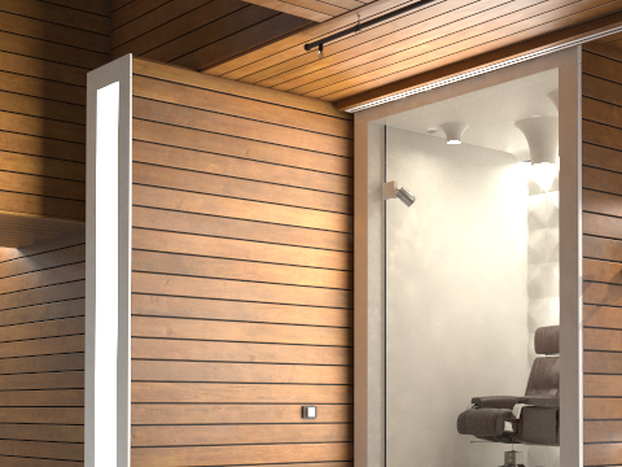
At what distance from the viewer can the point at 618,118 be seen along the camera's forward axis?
6898 millimetres

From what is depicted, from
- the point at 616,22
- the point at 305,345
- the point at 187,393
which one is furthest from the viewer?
the point at 305,345

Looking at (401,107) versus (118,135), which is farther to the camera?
(401,107)

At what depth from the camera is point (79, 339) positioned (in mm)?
8601

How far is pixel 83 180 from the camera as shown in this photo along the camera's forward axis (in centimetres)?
829

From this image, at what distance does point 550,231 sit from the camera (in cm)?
891

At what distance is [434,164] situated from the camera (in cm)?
853

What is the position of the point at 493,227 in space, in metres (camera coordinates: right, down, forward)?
(1.40, -0.05, 8.84)

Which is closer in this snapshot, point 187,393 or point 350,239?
point 187,393

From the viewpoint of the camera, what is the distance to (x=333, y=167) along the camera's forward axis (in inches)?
321

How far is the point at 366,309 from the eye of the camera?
7982 millimetres

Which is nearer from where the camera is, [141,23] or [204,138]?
[204,138]

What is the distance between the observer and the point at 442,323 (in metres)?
8.40

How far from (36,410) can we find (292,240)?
2722 mm

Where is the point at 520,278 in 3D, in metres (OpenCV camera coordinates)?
(1.64, 0.35, 8.98)

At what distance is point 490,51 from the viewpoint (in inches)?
277

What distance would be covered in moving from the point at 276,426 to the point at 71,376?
1.89 m

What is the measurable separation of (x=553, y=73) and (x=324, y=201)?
1.92 meters

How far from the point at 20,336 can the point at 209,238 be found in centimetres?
272

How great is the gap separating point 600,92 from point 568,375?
5.51 ft

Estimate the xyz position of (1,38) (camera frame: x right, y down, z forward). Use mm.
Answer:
(-2057, -1283, 8066)

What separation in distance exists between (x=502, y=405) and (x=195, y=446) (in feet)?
7.75

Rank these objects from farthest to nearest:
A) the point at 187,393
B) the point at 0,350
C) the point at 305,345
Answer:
the point at 0,350
the point at 305,345
the point at 187,393
